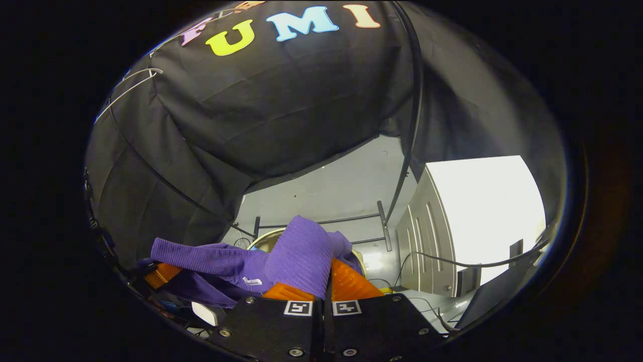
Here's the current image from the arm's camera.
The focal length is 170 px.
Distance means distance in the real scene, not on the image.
**Question:** need distance point (200, 173) to point (223, 175)
No need to be exact.
**Answer:** about 0.20 m

**Question:** what is distance between point (402, 271) and point (294, 194)
No need to be exact.
**Answer:** about 0.85 m

**Question:** Range to point (450, 193)? No need to be exact.
**Answer:** about 0.30 m

**Question:** How far is point (402, 271) from me, looking through this camera? No need to be exact.
**Answer:** about 0.58 m

**Question:** what is distance between point (433, 282) and point (450, 193)
No need to be exact.
**Answer:** about 0.27 m

**Question:** From the viewpoint of this shot, is point (236, 190) under 3 m away? (Y/N)
**Answer:** Y

**Question:** In terms of depth, which comes first from the camera: point (223, 175) or point (200, 173)?
**Answer:** point (200, 173)

